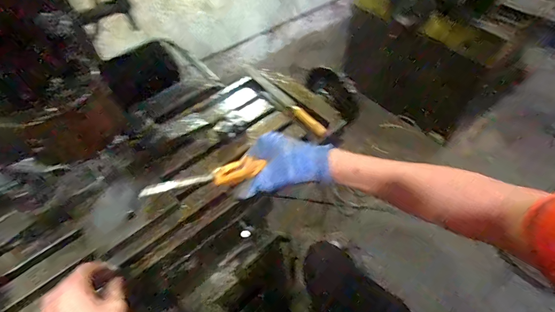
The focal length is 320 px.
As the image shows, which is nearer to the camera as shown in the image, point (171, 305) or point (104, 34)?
point (171, 305)

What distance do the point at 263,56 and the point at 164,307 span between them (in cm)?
186.5

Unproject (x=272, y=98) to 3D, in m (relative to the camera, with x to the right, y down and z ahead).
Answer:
(-0.011, -0.123, 0.680)

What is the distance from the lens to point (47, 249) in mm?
508

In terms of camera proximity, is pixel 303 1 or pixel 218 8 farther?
pixel 303 1

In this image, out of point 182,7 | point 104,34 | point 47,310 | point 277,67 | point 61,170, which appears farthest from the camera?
point 277,67

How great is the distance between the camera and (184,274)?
597mm

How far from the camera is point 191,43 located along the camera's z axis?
1.787 m

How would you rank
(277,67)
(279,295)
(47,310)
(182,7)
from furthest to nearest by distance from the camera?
1. (277,67)
2. (182,7)
3. (279,295)
4. (47,310)

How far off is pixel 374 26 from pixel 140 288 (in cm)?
109.3

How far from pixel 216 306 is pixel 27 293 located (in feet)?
0.974

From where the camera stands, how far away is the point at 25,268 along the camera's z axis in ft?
1.571

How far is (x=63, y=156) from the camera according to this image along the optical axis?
47.8 cm

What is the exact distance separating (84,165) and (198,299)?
1.019ft

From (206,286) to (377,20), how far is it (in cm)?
101.6

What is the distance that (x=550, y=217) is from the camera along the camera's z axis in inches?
12.88

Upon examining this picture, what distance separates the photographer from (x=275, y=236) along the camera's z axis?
67.8 centimetres

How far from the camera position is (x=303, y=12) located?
7.466ft

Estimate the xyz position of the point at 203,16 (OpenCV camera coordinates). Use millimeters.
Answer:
(-398, -754, 1741)

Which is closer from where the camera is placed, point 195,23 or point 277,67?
point 195,23

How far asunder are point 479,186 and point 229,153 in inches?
15.47

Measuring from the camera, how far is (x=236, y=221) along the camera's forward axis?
2.153 ft

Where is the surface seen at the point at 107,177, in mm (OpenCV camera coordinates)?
(-269, 33, 508)
